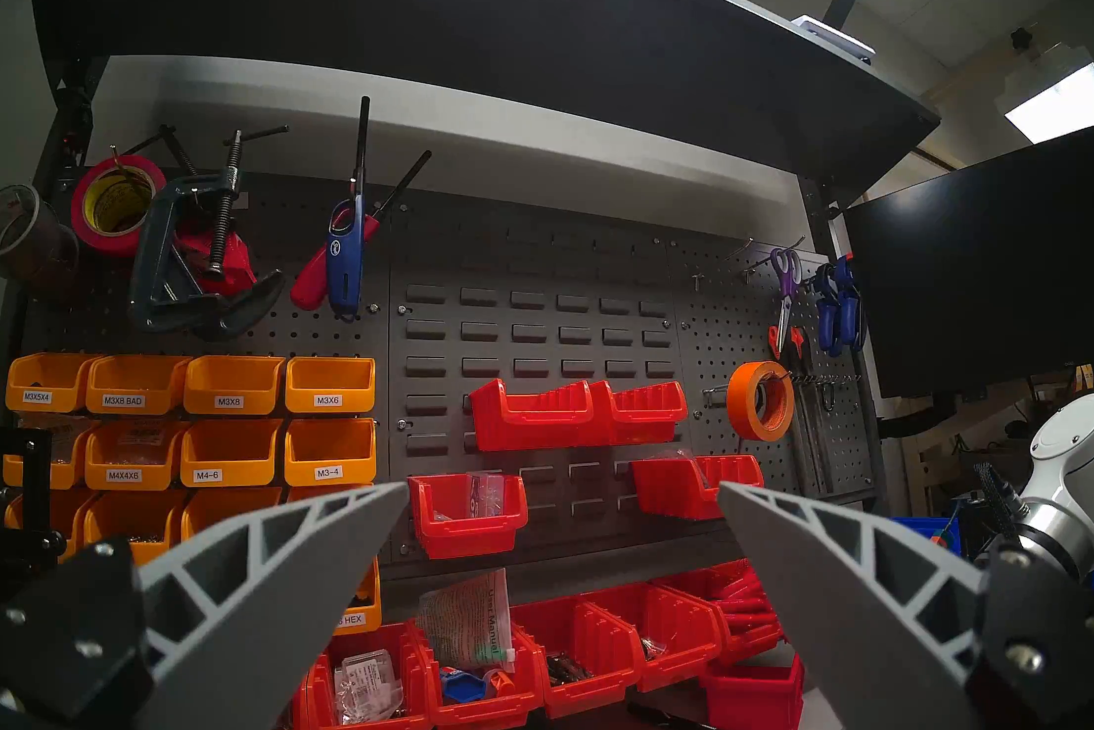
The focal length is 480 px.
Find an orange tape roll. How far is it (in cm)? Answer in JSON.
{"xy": [748, 409], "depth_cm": 67.1}
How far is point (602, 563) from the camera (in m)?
0.670
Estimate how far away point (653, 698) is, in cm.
58.7
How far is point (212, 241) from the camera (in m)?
0.422
